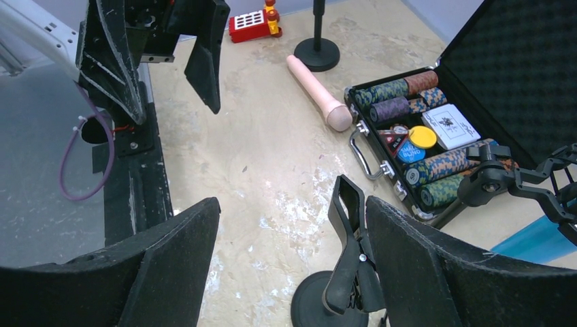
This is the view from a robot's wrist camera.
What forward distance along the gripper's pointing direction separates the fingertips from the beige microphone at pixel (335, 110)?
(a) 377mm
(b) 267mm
(a) 377mm
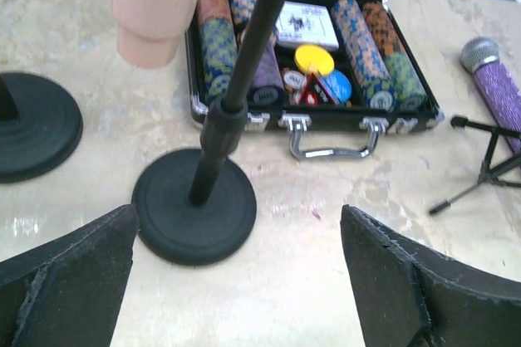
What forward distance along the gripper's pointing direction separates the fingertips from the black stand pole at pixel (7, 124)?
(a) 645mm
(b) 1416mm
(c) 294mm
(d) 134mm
(d) 134mm
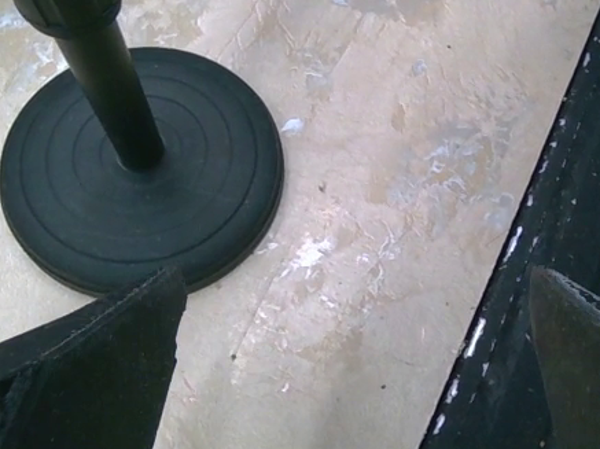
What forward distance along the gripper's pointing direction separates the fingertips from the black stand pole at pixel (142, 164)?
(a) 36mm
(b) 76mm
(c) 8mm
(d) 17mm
(b) 76mm
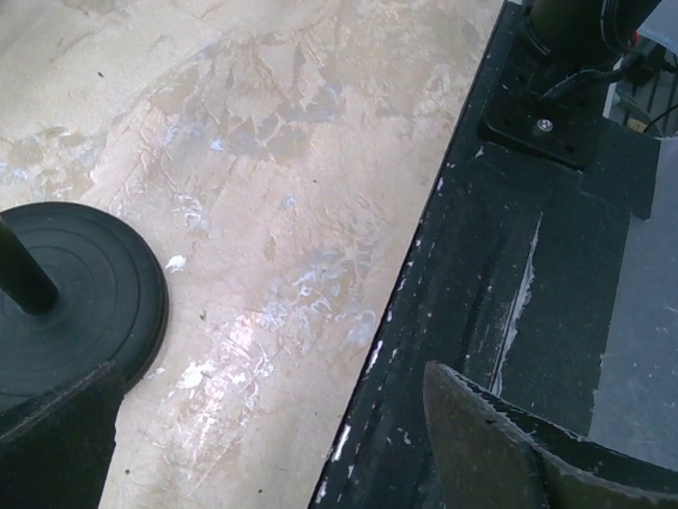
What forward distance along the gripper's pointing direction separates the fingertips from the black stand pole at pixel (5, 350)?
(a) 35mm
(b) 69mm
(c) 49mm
(c) 49mm
